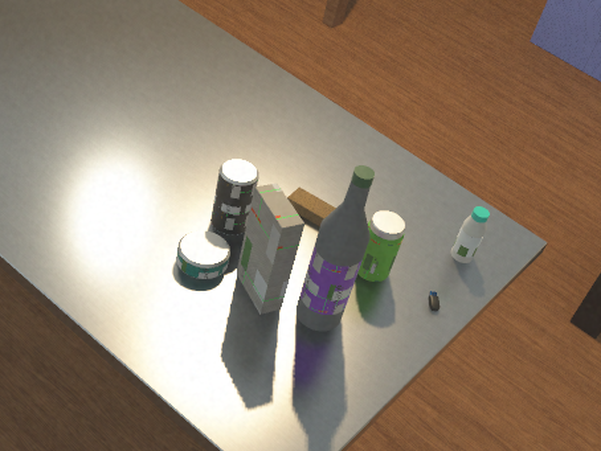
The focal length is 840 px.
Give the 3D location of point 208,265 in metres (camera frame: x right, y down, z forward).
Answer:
(-0.147, 0.063, 1.343)

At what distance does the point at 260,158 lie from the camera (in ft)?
5.33

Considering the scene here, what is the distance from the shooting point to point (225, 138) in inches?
64.93

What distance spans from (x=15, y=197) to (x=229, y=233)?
35.8 centimetres

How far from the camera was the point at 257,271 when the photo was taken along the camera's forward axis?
1311mm

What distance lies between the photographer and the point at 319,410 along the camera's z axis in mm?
1220

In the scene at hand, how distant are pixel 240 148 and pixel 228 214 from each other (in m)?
0.26

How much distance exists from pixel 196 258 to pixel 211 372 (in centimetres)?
20.2

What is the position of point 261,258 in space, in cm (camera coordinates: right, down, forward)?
(-6.0, 5.1, 128.8)

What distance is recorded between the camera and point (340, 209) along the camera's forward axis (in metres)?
1.20

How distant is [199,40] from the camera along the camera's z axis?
1.89 m

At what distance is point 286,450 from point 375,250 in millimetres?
380

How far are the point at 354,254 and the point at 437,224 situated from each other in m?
0.41

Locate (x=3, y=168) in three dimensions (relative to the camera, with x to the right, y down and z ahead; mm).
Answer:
(-508, -97, 1461)

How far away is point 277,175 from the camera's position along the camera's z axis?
1.60 m

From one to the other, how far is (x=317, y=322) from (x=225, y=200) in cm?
25.8

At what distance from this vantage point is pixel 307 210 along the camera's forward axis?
4.954 feet

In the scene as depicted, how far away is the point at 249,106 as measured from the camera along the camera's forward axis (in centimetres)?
174.4
